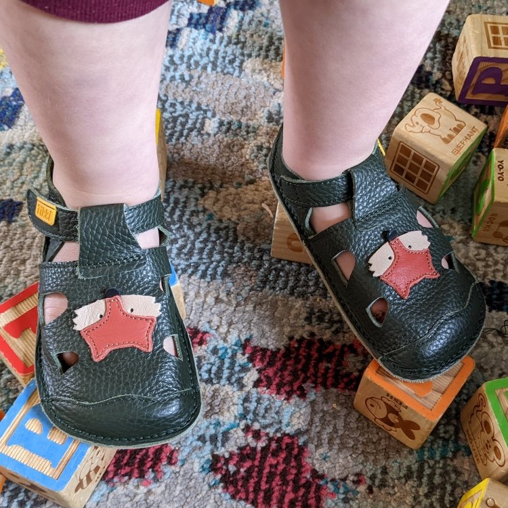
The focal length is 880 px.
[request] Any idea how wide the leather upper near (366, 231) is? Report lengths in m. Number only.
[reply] 0.055
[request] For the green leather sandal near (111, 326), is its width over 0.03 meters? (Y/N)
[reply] Y.
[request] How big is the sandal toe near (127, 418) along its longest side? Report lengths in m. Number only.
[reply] 0.061
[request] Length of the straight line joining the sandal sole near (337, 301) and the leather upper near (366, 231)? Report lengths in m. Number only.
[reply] 0.037
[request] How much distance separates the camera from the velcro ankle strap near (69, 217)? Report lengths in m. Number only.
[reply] 0.373
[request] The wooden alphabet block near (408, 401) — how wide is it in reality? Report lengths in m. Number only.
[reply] 0.045
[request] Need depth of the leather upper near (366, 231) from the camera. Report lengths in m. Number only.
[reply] 0.393
